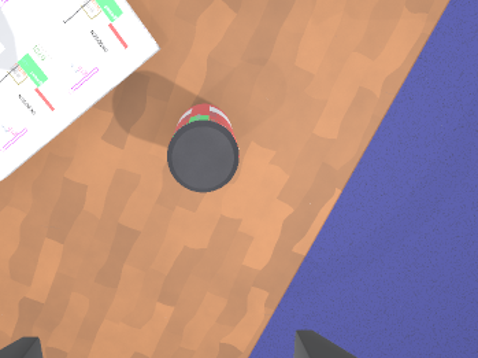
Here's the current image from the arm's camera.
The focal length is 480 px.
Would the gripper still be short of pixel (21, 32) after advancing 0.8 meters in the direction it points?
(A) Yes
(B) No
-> (B) No
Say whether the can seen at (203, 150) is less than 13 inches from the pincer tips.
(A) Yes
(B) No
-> (A) Yes
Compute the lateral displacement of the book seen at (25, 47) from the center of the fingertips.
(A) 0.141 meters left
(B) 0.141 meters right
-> (A) 0.141 meters left
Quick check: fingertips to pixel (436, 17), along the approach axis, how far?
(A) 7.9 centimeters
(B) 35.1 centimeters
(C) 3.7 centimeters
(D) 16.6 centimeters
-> (B) 35.1 centimeters
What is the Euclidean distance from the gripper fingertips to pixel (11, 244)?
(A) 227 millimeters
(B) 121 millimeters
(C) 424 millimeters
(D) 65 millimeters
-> (C) 424 millimeters
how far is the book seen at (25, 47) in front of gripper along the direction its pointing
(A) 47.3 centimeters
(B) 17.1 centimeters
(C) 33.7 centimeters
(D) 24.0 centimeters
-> (C) 33.7 centimeters
